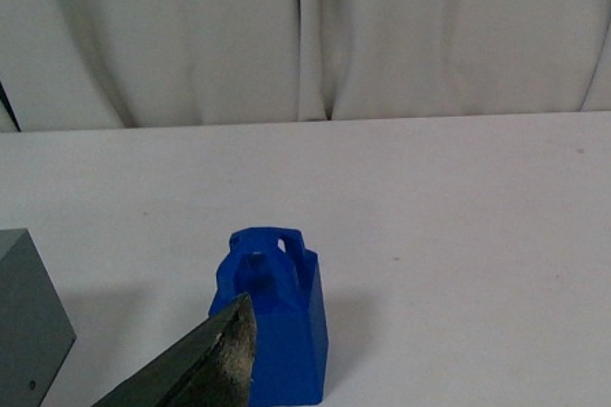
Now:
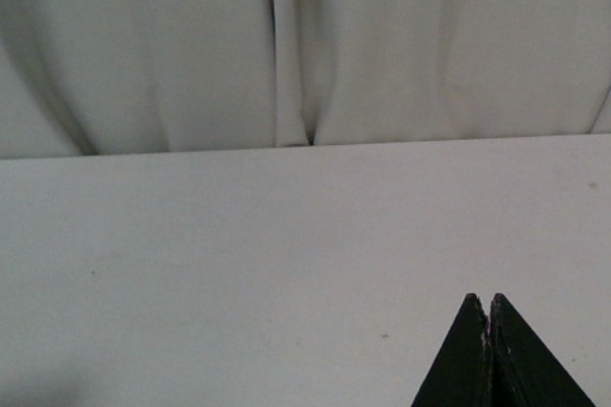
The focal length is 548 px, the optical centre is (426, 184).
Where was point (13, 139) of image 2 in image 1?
[68, 112]
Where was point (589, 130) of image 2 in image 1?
[579, 108]
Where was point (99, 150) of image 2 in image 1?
[140, 123]
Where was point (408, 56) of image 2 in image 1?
[416, 38]
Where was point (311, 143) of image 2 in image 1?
[329, 118]
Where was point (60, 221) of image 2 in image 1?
[112, 177]
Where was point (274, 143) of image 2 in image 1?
[296, 117]
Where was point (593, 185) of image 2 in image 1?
[580, 152]
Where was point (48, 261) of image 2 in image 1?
[105, 206]
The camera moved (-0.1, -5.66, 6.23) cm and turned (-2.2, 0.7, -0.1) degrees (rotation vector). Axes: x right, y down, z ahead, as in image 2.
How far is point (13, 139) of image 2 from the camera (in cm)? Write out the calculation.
Same point in image 1: (68, 112)
Lens distortion: too large to triangulate
Estimated depth ≈ 50.4 cm
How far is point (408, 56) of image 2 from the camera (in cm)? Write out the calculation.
Same point in image 1: (416, 38)
Lens distortion: small
Corrected for the turn = (416, 38) rotated by (2.2, -0.7, 0.1) degrees = (409, 15)
Shift in y = 15 - 56 = -41 px
Pixels from centre = 15 - 184 = -169 px
Depth = (focal length × move down - pixels from centre × move ahead) / shift = (548 × (-5.66) - (-169) × 6.23) / (-41) = (-3101.68 - (-1052.87)) / (-41) = -2048.81 / (-41) = 50.0 cm
